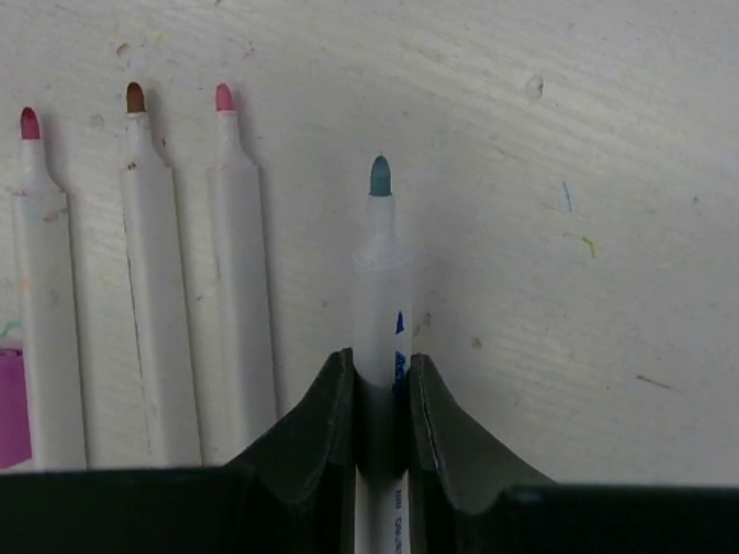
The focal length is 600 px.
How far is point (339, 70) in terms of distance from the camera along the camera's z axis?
14.2cm

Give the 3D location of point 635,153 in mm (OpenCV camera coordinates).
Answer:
(65, -30, 142)

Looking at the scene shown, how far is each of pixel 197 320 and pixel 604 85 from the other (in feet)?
0.39

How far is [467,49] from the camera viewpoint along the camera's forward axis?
0.455 ft

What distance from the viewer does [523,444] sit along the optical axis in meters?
0.16

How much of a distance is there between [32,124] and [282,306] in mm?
75

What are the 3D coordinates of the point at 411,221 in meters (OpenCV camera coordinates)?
(0.011, -0.014, 0.149)

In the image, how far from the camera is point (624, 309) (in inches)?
5.94

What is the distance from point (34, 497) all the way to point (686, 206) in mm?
149

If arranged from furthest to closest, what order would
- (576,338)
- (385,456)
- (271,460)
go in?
1. (576,338)
2. (385,456)
3. (271,460)

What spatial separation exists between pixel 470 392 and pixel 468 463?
0.257 ft

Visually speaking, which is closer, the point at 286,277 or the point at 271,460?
the point at 271,460

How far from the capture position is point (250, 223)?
0.15 metres

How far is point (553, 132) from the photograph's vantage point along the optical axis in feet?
0.47

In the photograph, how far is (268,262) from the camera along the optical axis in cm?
15.4

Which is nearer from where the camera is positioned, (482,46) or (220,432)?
(482,46)

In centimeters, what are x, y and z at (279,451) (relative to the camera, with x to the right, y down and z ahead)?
(-1.3, 2.5, 8.8)

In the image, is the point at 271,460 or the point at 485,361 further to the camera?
the point at 485,361

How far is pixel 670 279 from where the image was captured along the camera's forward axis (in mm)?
148

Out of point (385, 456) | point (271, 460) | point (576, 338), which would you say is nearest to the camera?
point (271, 460)

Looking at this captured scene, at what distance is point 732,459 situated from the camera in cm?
15.9

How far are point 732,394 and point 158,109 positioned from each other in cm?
16.5

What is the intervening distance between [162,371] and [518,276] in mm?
94
